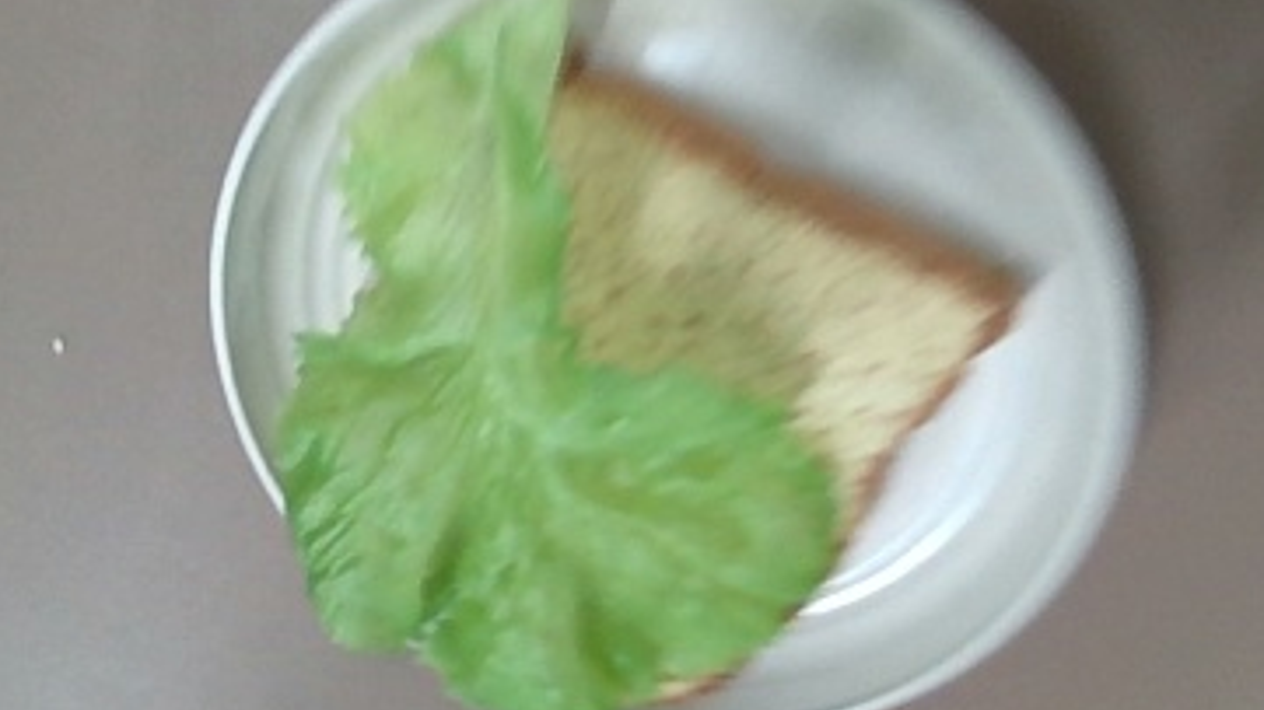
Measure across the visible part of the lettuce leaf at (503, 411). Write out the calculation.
Real size: about 14.9 cm
Opposite edges: (350, 119), (652, 695)
Apparent size = sqrt((652 - 350)^2 + (695 - 119)^2) = 650 px
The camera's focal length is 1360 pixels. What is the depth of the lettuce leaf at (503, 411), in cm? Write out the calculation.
Distance from the camera = focal length * real size / apparent size = 1360 * 14.9 / 650 = 31.2 cm
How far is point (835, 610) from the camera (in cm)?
32.4
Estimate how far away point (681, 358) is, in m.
0.289
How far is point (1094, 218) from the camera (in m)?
0.259
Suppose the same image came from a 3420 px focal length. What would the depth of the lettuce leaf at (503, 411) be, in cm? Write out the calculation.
Distance from the camera = focal length * real size / apparent size = 3420 * 14.9 / 650 = 78.4 cm
